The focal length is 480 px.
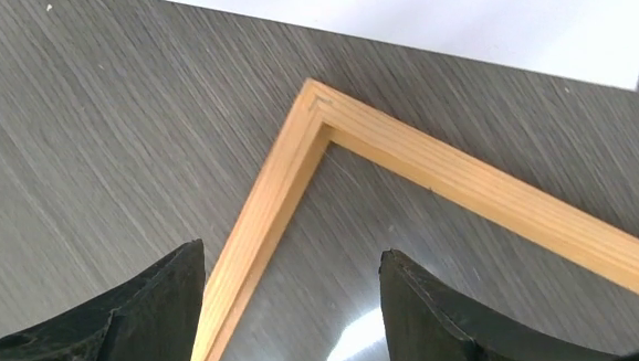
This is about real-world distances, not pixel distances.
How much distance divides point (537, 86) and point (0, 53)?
9.91 inches

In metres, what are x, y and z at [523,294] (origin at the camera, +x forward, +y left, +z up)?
(0.228, -0.096, -0.054)

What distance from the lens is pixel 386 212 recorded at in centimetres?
22.7

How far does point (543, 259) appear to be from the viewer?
8.89 inches

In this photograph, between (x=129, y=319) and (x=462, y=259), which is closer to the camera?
(x=129, y=319)

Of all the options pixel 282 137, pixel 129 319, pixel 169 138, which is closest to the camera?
pixel 129 319

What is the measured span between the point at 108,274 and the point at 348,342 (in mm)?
125

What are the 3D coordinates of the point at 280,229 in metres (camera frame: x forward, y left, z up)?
(0.225, 0.019, -0.023)

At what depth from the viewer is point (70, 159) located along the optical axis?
22.9 cm

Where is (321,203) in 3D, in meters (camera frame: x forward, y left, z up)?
(0.227, -0.001, -0.011)

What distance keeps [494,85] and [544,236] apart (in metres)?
0.072

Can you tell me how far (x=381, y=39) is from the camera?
0.718 ft

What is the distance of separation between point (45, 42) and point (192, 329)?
6.72 inches

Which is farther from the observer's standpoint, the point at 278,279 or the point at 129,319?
the point at 278,279

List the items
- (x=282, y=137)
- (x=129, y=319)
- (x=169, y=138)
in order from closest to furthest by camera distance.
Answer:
(x=129, y=319)
(x=282, y=137)
(x=169, y=138)

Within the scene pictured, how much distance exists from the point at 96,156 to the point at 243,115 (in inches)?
2.96

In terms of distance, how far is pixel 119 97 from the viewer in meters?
0.225

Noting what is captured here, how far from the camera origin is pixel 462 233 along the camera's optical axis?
0.226 m

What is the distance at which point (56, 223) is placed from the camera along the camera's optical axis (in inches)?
9.13

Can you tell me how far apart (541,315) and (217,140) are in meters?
0.175

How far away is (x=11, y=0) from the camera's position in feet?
0.729

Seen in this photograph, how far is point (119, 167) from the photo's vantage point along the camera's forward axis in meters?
0.228
